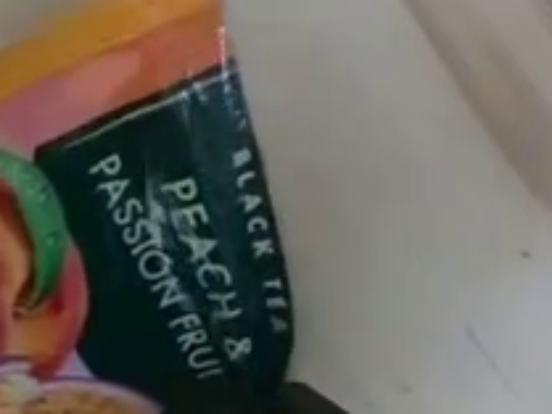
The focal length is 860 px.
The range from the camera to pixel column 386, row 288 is 108 millimeters.
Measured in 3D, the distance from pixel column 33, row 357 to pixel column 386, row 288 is 44 millimeters.
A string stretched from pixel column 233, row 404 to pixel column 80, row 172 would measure 35 millimeters.
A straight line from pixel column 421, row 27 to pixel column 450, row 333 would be 39 millimeters long.
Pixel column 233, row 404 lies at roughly 104 millimeters from the camera.
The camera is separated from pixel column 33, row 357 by 95 millimeters.
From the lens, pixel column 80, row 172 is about 90 millimeters away.
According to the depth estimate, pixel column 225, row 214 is 96 millimeters from the camera.
